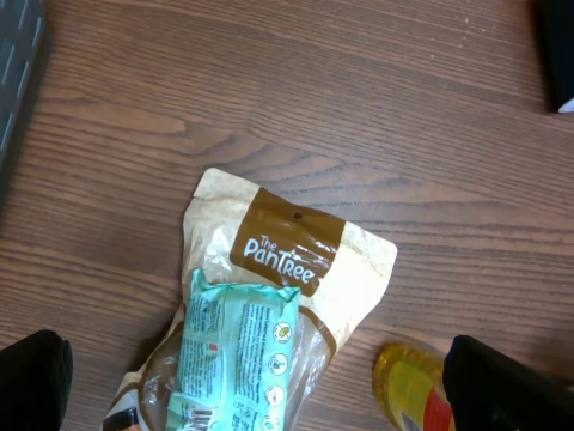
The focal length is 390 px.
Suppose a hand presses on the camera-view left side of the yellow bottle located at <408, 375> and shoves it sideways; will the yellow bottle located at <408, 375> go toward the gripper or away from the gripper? away from the gripper
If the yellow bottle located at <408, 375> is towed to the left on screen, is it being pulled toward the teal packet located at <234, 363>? yes
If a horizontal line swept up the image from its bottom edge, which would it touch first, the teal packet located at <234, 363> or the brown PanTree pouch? the teal packet
